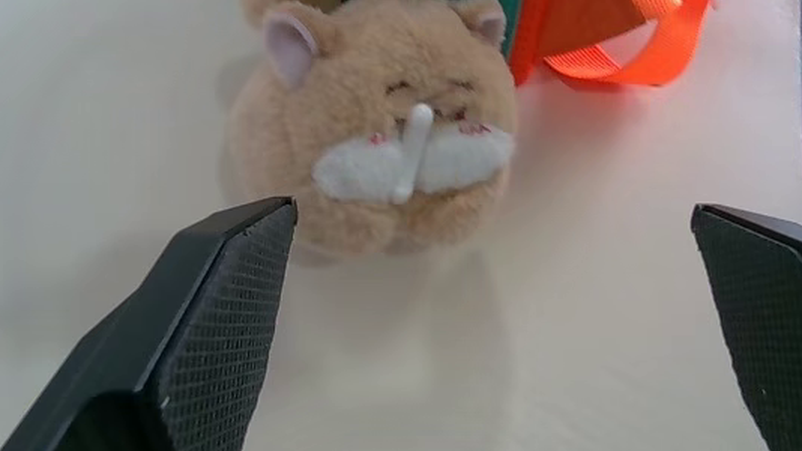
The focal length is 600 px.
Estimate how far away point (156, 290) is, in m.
0.068
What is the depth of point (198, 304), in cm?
6.7
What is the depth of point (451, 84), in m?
0.159
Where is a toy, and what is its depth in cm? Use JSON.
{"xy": [376, 113], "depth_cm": 15.1}
